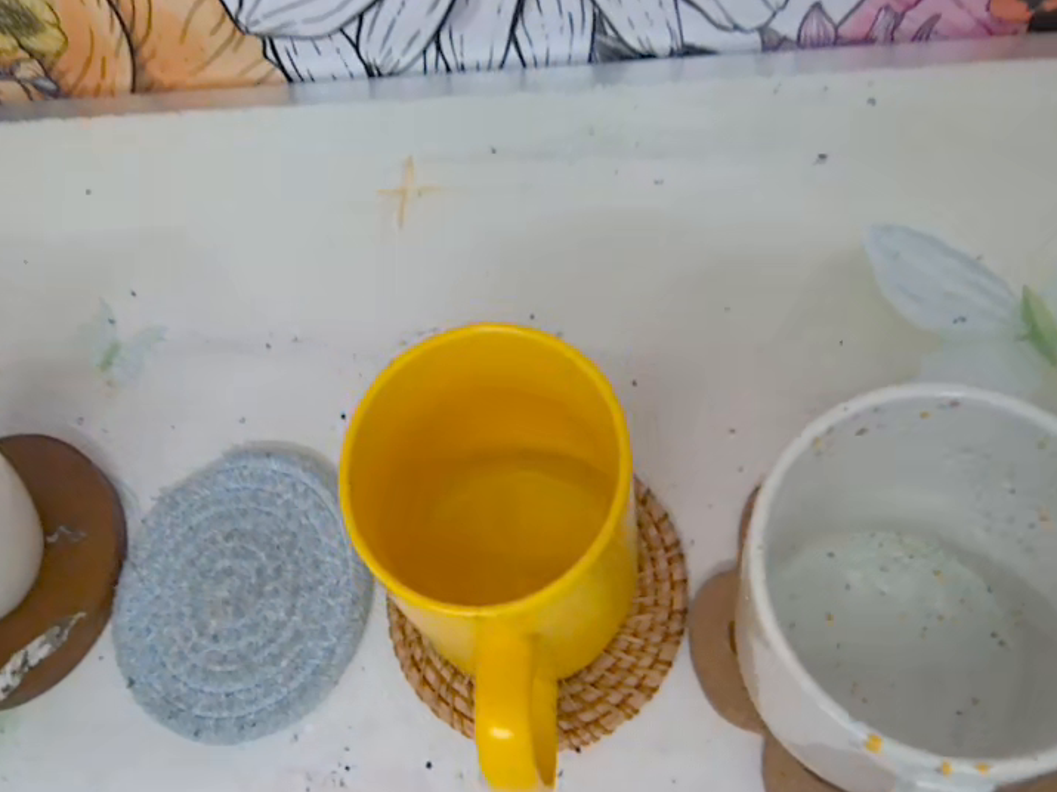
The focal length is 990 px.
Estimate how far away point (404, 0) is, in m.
0.46
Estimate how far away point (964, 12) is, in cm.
41.9
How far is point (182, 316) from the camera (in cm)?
45.0
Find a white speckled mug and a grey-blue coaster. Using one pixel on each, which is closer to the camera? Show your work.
White speckled mug: pixel (949, 559), depth ≈ 31.3 cm
Grey-blue coaster: pixel (250, 590), depth ≈ 38.2 cm
Compare the depths: 31.3 < 38.2
Answer: white speckled mug
